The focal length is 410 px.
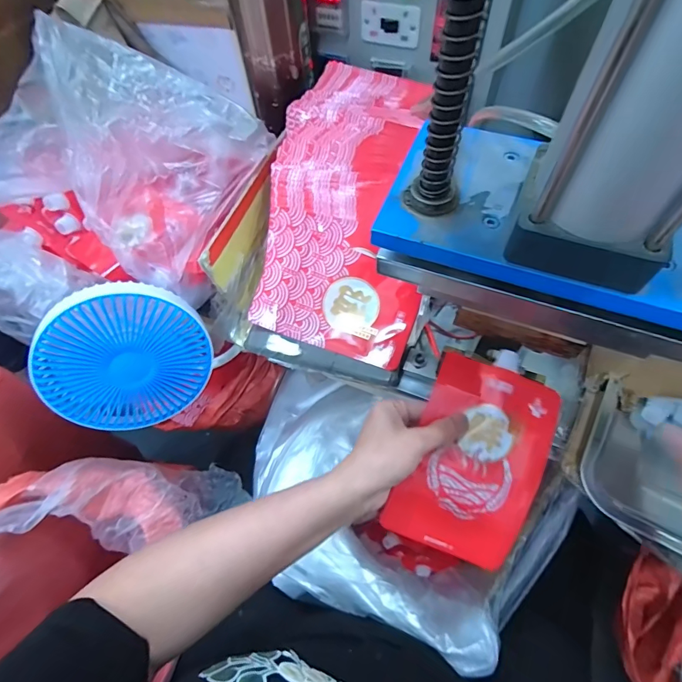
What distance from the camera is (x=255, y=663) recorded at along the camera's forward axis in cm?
23.0

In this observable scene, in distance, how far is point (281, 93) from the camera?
0.53 m

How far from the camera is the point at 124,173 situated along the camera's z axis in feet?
1.35

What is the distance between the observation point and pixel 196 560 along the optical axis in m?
0.29

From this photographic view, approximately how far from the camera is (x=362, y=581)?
0.44 m

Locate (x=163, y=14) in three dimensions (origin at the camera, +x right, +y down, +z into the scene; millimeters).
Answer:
(-250, -460, 573)

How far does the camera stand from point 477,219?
0.26 metres

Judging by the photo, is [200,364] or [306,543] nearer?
[306,543]

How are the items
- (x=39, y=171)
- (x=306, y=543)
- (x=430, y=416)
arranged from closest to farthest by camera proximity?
1. (x=306, y=543)
2. (x=430, y=416)
3. (x=39, y=171)

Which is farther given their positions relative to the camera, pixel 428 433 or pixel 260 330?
pixel 260 330

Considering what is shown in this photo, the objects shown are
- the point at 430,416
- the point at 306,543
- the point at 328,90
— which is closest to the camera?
the point at 306,543

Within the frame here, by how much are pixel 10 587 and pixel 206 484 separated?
229 mm

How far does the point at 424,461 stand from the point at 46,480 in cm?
40.4

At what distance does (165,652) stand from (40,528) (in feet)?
1.00

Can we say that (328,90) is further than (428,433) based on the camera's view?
Yes

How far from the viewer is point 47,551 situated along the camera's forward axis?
513 mm

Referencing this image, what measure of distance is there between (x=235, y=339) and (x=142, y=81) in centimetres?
28.9

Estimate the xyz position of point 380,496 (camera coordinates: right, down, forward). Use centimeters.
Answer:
(3.2, 12.8, 33.4)

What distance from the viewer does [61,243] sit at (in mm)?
524

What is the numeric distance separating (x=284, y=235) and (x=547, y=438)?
33.6 cm

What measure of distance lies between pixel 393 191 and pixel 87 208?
1.002ft

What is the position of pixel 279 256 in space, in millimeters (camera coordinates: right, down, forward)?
(-69, -94, 457)

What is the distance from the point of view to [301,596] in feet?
1.63
